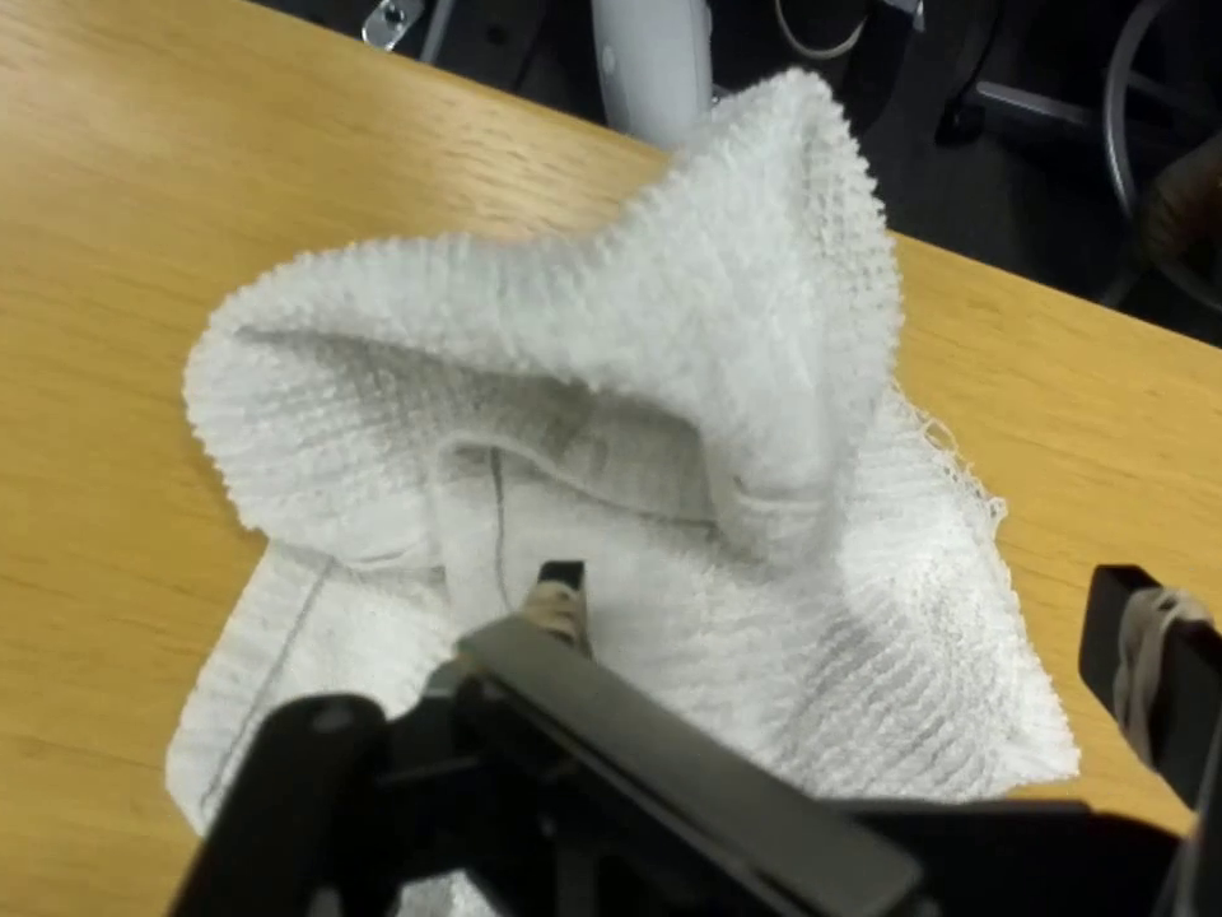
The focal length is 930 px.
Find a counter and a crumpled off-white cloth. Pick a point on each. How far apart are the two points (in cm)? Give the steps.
Counter: pixel (37, 383), depth ≈ 21.2 cm
Crumpled off-white cloth: pixel (672, 587), depth ≈ 20.6 cm
Gap across the image ≈ 15.1 cm
Depth gap = 21.2 - 20.6 = 0.6 cm
Straight-line distance = sqrt(gap across the image^2 + depth gap^2) = sqrt(15.1^2 + 0.6^2) = 15.1 cm
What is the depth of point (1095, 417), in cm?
27.6
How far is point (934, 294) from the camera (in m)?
0.265
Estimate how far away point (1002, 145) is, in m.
1.314
